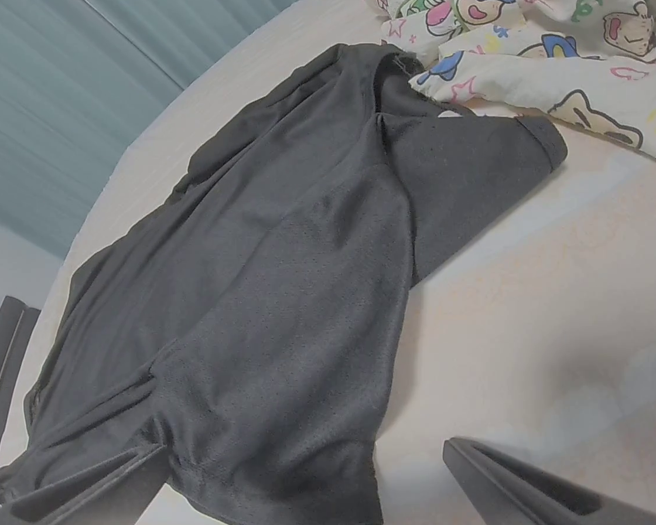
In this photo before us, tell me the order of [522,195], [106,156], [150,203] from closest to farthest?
[522,195]
[150,203]
[106,156]

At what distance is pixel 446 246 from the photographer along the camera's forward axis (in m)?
0.125

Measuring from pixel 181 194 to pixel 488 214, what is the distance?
0.302 m

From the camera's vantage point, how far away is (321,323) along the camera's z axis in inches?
4.98

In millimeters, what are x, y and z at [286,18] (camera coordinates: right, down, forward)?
(-101, -699, 741)

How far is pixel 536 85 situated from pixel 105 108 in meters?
1.845

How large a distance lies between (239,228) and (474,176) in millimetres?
158

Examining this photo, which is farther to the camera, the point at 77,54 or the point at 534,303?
the point at 77,54

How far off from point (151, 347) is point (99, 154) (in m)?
1.847

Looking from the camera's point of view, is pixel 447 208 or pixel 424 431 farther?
pixel 447 208

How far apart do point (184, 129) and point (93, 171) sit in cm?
147.4

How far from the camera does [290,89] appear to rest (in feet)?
0.960

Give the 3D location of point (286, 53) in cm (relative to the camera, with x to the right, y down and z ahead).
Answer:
(-6.4, -35.7, 46.4)

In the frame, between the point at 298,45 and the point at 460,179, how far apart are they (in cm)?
46.7

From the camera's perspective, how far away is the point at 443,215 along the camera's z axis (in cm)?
13.4

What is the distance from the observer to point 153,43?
1.122 meters

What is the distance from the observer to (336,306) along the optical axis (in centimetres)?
12.7

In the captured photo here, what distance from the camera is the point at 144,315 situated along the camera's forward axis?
230 mm

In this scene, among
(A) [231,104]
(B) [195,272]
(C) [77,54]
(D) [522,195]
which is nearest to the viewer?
(D) [522,195]

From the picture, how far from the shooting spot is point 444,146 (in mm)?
152

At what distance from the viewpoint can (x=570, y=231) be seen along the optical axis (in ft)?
0.351

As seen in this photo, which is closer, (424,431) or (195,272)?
(424,431)

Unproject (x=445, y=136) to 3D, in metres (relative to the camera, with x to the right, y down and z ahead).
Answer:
(0.063, -0.068, 0.155)
